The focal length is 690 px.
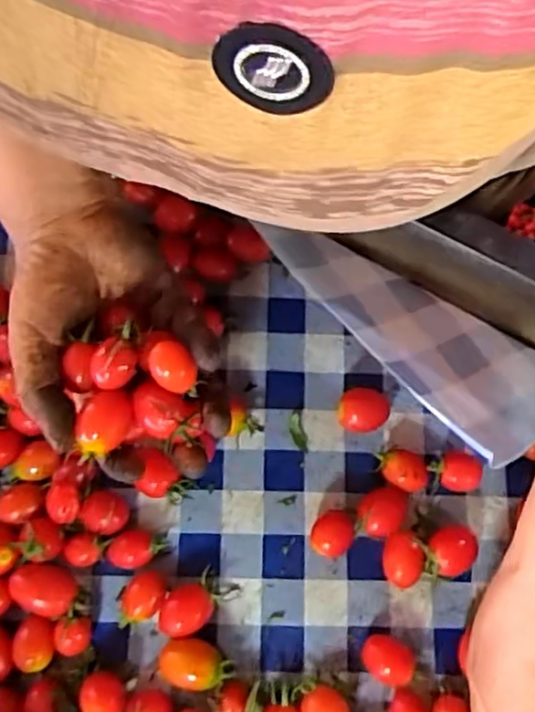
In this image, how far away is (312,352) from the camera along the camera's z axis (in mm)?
436

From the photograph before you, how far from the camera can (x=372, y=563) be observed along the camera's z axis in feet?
1.315

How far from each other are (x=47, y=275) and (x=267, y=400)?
0.153 metres

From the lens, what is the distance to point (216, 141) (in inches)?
9.36

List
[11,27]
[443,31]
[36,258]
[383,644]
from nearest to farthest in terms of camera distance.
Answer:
[443,31] < [11,27] < [36,258] < [383,644]

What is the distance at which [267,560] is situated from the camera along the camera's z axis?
0.402 meters

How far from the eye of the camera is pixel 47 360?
0.330m

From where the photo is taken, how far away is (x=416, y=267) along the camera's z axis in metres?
0.401

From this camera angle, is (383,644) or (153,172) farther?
(383,644)

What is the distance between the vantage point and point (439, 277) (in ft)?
1.310

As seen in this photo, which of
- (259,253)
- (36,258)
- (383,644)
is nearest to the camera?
(36,258)

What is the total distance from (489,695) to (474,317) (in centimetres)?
20.3

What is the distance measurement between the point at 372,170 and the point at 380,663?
274 millimetres

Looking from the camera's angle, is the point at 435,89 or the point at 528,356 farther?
the point at 528,356

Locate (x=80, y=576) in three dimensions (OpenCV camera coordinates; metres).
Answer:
(-0.106, 0.125, 0.403)

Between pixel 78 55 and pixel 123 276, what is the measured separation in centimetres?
14.0

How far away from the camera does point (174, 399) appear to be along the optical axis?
332mm

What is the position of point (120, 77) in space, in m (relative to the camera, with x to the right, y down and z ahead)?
(-0.049, -0.094, 0.233)

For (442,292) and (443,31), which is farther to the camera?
(442,292)

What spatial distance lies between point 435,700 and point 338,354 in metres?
0.203

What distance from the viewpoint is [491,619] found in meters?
0.315

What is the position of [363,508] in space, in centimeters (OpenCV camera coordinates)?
(5.6, 8.8, 39.7)

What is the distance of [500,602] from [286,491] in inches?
5.58
